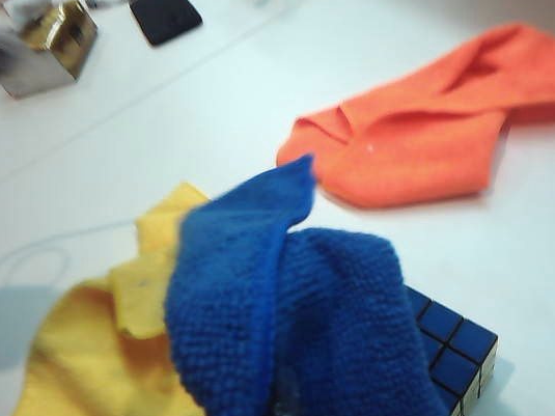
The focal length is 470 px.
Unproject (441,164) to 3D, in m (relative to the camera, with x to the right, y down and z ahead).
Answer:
(0.128, -0.034, 0.364)

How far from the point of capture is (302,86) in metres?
0.518

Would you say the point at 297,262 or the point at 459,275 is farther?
the point at 459,275

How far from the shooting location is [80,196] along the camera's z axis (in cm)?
50.5

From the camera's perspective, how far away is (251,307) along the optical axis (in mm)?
103

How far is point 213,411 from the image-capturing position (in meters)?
0.088

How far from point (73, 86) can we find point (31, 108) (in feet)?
0.202

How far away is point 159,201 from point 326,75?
22.6cm

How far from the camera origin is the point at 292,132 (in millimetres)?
456

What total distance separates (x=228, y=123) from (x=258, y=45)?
14.5 centimetres

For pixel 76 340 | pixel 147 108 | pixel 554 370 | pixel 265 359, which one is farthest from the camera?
pixel 147 108

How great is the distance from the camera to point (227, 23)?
2.154 ft

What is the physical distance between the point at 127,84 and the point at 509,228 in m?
0.497

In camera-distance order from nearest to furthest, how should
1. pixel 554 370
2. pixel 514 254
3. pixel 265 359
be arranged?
1. pixel 265 359
2. pixel 554 370
3. pixel 514 254

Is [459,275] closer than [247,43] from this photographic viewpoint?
Yes

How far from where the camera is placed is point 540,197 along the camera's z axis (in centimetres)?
34.2

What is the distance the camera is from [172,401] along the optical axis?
31.3 centimetres

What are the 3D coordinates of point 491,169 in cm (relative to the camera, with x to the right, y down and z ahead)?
(17.1, -3.1, 37.2)

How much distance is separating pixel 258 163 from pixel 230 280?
0.357 meters

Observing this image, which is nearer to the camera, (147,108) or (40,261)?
(40,261)

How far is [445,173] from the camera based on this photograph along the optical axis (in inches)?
14.05

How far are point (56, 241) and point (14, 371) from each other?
0.129 meters

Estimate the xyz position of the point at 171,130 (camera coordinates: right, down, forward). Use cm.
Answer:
(-11.8, -8.7, 53.6)
